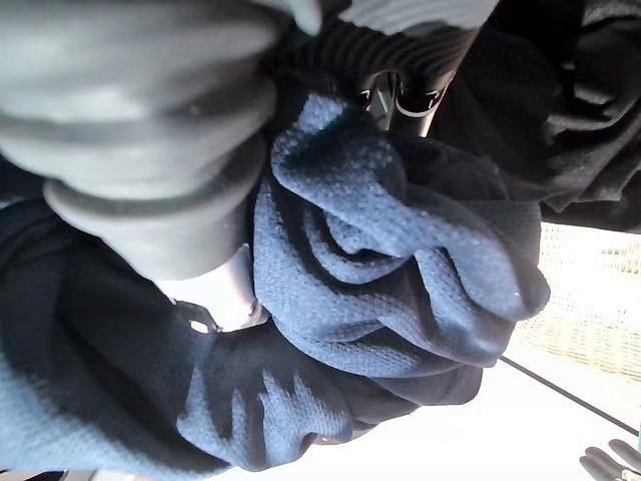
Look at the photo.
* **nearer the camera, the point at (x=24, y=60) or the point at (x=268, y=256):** the point at (x=24, y=60)
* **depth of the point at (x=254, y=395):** 84 mm
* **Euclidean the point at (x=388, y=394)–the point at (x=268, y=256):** 59 mm
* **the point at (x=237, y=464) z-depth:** 83 mm
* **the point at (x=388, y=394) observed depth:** 93 mm
